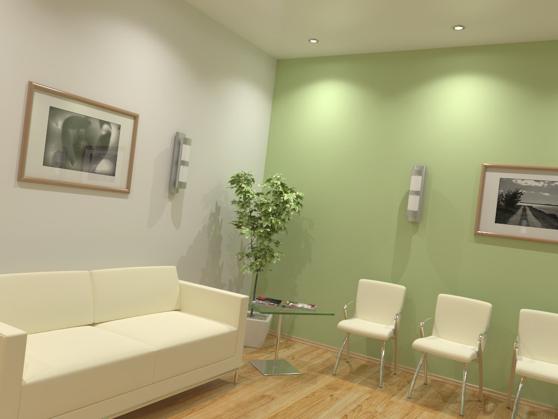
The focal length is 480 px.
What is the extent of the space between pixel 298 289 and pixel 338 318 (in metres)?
0.58

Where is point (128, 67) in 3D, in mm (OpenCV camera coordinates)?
(-1268, -1199, 4081)

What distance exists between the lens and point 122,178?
414cm

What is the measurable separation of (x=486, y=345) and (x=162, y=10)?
4.31 meters

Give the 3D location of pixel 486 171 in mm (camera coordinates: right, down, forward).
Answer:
(2012, -368, 4690)

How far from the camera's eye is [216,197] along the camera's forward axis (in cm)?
525

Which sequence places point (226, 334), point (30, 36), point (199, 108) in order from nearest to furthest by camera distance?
1. point (30, 36)
2. point (226, 334)
3. point (199, 108)

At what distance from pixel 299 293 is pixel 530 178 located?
2709 mm

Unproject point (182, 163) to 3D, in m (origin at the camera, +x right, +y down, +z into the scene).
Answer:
(-0.91, -0.43, 4.57)

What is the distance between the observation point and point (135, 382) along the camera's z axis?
121 inches

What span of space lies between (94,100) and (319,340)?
11.3 feet

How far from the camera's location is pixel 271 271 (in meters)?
5.87

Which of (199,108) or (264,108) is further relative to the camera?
(264,108)

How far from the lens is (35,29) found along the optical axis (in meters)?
3.36

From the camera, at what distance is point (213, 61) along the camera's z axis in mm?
4990

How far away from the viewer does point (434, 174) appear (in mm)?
4941

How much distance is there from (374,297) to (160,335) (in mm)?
2399

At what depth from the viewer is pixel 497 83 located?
185 inches

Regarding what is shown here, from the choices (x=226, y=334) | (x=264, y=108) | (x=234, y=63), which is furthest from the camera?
(x=264, y=108)

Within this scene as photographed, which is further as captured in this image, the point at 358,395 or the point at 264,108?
the point at 264,108

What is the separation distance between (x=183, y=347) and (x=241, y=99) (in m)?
3.02

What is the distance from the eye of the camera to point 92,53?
149 inches

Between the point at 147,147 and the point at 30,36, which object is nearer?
the point at 30,36
